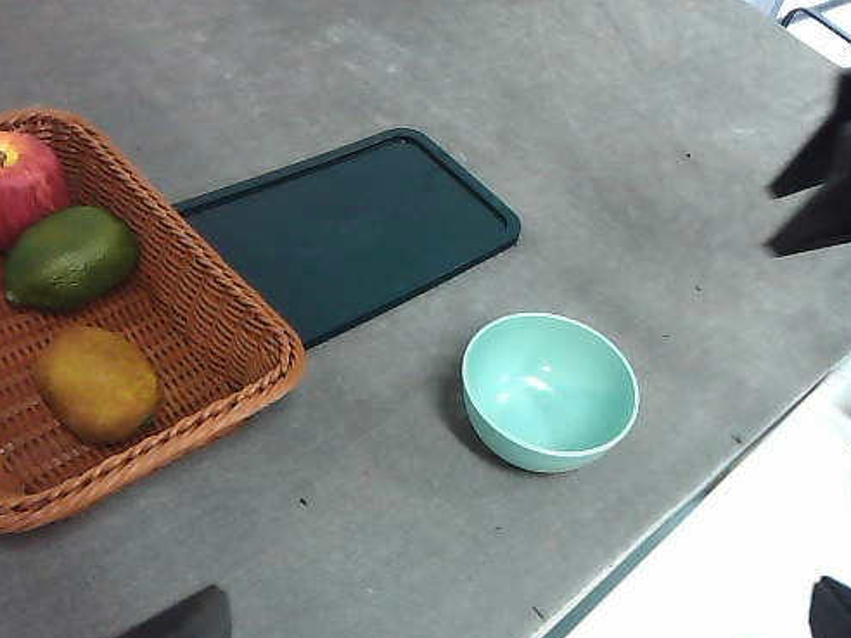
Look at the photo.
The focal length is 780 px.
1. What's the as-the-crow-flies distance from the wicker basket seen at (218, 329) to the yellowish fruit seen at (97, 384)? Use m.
approximately 0.084 m
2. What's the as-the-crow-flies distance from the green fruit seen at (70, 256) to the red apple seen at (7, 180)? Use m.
approximately 0.059 m
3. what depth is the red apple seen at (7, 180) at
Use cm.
approximately 47.6 cm
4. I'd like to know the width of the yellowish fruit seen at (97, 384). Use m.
approximately 0.068 m
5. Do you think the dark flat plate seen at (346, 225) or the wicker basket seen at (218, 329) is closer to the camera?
the wicker basket
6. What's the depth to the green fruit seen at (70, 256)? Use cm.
approximately 47.7 cm
